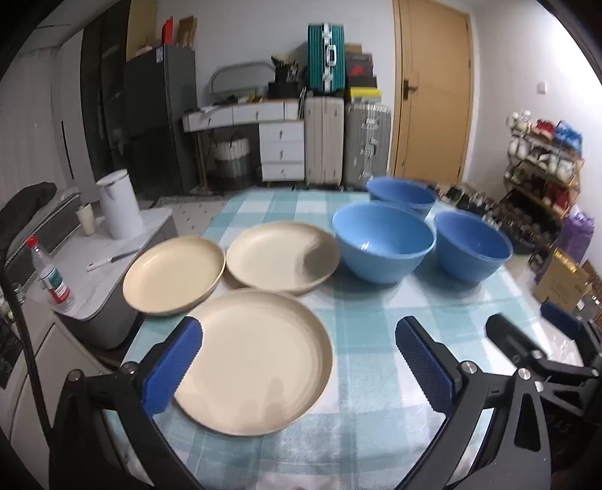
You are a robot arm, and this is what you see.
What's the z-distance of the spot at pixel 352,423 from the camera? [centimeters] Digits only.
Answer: 18.5
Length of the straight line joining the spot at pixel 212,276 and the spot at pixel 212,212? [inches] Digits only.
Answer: 51.7
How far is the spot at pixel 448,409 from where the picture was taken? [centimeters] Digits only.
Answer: 5.3
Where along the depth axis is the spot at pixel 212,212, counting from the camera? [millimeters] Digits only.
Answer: 1548
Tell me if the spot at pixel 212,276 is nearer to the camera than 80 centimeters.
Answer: Yes.
